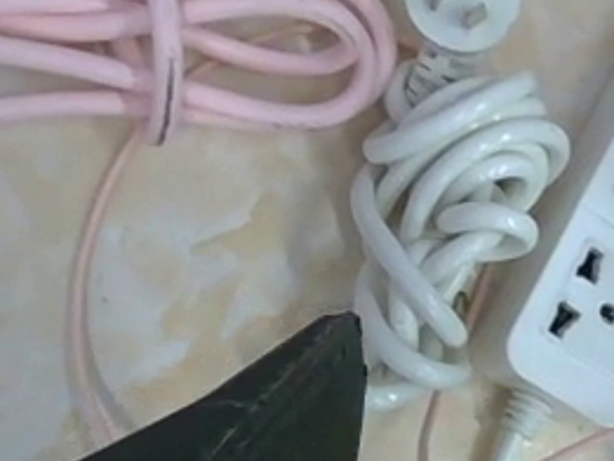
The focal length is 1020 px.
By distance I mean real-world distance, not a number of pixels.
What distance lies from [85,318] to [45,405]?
0.025 metres

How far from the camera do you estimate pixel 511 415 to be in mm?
311

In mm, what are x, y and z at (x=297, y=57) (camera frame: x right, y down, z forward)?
(-2, -50, 301)

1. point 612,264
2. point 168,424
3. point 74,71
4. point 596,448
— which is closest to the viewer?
point 168,424

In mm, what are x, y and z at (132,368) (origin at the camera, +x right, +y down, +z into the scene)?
(-46, 38, 303)

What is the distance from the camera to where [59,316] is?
11.85 inches

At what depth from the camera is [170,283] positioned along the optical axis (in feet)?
1.007

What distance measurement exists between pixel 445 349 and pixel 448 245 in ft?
0.100

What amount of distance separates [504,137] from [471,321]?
6.7cm

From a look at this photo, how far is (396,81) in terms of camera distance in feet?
1.014

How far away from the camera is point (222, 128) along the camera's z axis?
0.295 meters

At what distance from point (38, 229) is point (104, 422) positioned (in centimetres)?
5.6

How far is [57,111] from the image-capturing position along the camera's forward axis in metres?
0.289

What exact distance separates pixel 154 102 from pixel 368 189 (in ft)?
0.207

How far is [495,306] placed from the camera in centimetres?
31.5

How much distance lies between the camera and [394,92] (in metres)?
0.308

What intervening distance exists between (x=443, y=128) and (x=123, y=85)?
0.084 m

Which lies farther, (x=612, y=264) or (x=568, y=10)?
(x=568, y=10)

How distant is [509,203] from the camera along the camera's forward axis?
0.297 m

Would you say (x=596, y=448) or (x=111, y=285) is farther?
(x=596, y=448)

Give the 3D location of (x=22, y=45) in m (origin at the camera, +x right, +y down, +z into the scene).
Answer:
(-0.069, -0.047, 0.279)

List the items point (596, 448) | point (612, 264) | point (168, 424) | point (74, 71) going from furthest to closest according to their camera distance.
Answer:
point (596, 448), point (612, 264), point (74, 71), point (168, 424)

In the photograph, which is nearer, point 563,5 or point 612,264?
point 612,264
